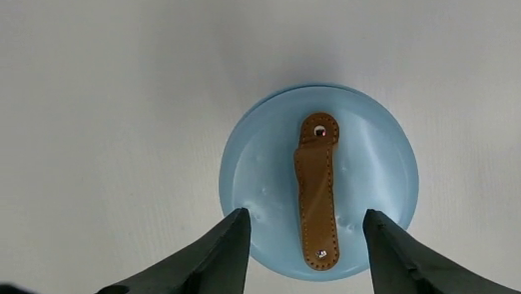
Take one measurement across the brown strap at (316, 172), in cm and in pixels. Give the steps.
Physical span: about 7.8 cm
Endpoints: (316, 113), (316, 269)
Span in the image = 269 - 113 = 156 px
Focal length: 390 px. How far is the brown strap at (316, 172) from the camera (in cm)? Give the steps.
Depth = focal length * physical span / span in the image = 390 * 7.8 / 156 = 19.5 cm
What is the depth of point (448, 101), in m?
0.356
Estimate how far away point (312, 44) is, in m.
0.342
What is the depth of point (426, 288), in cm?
7.9
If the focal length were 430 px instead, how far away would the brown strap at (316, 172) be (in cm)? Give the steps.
Depth = focal length * physical span / span in the image = 430 * 7.8 / 156 = 21.5 cm
